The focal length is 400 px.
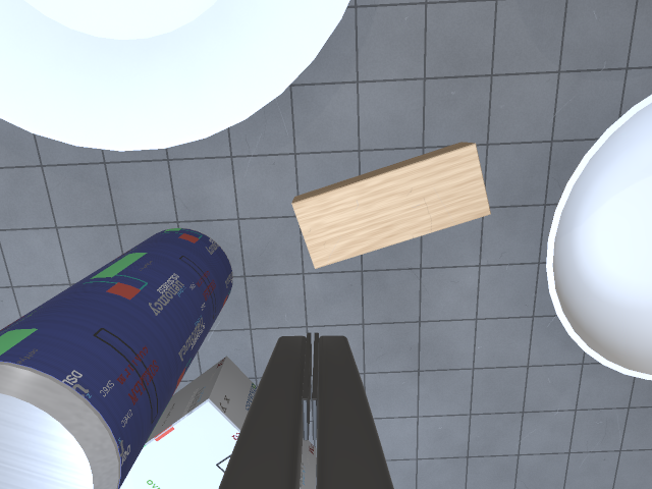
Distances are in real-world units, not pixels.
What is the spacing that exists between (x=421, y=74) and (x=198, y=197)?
0.419 feet

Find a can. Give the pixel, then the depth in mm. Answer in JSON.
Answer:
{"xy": [105, 362], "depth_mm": 104}

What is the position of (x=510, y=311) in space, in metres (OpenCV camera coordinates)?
(0.106, 0.038, 0.228)

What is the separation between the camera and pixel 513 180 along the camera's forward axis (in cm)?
20.8

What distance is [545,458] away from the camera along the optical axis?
0.844ft

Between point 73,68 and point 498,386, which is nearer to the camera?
point 73,68

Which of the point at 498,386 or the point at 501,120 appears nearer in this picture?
the point at 501,120

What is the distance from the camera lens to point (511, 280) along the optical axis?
8.78 inches

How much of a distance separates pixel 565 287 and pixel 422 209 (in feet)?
0.29

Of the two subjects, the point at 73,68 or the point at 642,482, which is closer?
the point at 73,68

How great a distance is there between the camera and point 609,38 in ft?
0.62

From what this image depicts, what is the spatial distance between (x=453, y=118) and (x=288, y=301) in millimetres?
130

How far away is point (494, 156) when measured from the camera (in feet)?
0.67

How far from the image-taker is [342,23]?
18.7 centimetres

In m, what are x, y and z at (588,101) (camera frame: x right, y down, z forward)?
(0.129, -0.071, 0.197)

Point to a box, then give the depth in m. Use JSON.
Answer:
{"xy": [203, 435], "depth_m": 0.202}

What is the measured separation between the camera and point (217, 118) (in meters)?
0.18

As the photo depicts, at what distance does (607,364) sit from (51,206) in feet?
0.97

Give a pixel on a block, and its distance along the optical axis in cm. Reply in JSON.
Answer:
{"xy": [392, 204], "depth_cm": 19.0}

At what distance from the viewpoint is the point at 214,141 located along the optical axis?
20.1cm
